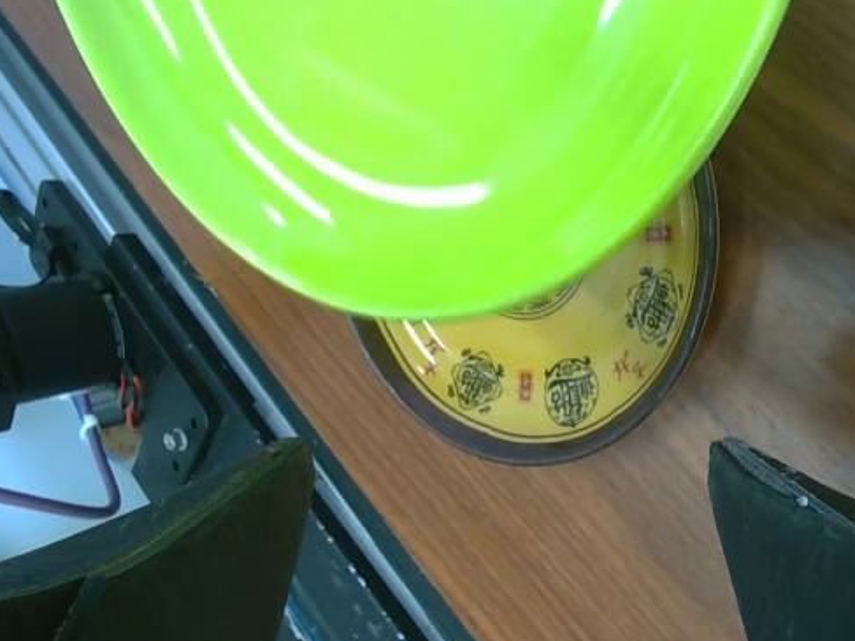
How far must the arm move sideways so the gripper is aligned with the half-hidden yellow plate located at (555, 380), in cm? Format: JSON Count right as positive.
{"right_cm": 1.6}
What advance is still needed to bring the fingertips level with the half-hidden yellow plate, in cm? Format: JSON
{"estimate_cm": 6.5}
